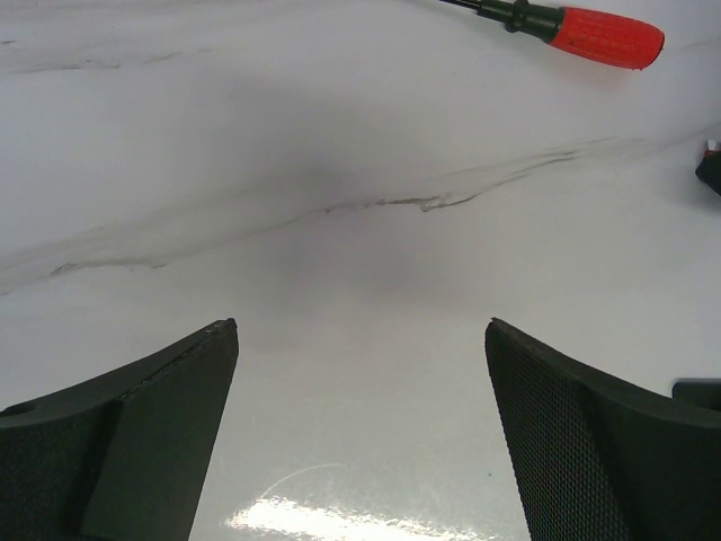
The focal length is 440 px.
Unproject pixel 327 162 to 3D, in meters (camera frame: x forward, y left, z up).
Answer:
(0.220, 0.016, 0.055)

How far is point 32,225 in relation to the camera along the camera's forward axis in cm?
19.8

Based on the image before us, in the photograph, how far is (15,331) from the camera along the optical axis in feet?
0.64

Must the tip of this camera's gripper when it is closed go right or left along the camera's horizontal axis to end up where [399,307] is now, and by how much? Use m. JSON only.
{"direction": "right", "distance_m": 0.026}

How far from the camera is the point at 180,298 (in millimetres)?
206

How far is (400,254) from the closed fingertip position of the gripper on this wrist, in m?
0.08

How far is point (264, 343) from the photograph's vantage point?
0.21 meters

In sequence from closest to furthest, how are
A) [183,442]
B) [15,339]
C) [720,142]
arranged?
[183,442] < [15,339] < [720,142]

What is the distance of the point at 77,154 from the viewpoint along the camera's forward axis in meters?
0.20

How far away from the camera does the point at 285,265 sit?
0.21 m

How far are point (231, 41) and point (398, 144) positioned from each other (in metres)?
0.10

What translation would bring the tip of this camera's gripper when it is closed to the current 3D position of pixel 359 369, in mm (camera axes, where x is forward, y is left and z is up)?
(67, -6, -30)

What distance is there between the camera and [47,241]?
0.20m

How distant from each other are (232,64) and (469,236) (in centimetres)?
14.6

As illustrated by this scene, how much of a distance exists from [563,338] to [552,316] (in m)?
0.01

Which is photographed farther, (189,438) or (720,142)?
(720,142)

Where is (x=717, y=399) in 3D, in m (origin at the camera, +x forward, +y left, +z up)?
(0.242, -0.198, -0.070)

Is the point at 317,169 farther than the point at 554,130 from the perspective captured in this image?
No

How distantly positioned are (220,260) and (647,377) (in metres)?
0.23

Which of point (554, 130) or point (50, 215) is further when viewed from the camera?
point (554, 130)

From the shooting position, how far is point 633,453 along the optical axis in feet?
0.22

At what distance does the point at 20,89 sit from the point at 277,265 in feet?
0.47

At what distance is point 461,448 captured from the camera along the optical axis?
22.2cm

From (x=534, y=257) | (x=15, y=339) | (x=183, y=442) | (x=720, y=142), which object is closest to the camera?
(x=183, y=442)

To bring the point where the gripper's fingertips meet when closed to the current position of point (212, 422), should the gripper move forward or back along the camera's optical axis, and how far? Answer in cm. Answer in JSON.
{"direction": "back", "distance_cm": 2.1}

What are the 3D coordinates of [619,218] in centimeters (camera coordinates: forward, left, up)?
(24.3, -14.4, 3.0)

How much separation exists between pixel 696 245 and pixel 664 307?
0.04 meters
